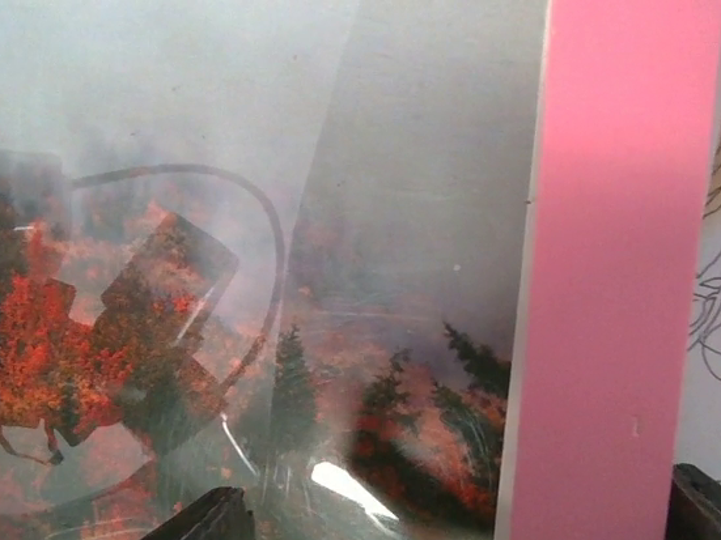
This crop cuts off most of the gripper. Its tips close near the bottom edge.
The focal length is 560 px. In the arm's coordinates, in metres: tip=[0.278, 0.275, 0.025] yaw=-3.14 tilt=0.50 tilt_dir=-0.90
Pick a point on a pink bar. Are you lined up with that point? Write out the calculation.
Pink bar: pixel (611, 328)
Where the gripper would land: (451, 492)
Gap right in the image ≈ 0.029 m
Gap up in the image ≈ 0.033 m
Image right, in the arm's axes = (cos(yaw), sin(yaw)) = (cos(-3.14), sin(-3.14)) = (-1.000, -0.002)
Image up, in the arm's axes = (-sin(yaw), cos(yaw)) = (0.002, -1.000)
Move = gap right · image right + gap up · image up = 0.029 · (-1.000, -0.002) + 0.033 · (0.002, -1.000) = (-0.029, -0.033) m
Target = tip + move = (0.278, 0.275) + (-0.029, -0.033) = (0.249, 0.242) m
Distance to move = √((-0.029)² + (-0.033)²) = 0.044 m
Lined up (within 0.02 m)? 0.044 ≥ 0.02, so no
